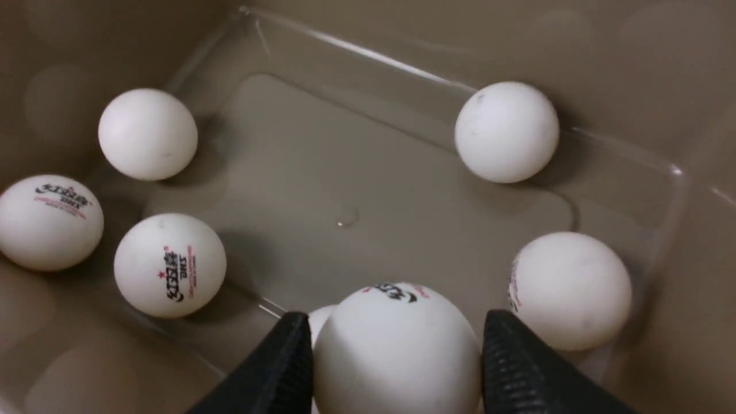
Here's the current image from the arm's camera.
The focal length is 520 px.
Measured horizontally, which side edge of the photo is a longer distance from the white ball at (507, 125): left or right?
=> Left
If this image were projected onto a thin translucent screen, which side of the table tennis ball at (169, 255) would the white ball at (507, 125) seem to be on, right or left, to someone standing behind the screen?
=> Left
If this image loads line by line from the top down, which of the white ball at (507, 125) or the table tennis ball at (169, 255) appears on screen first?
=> The white ball
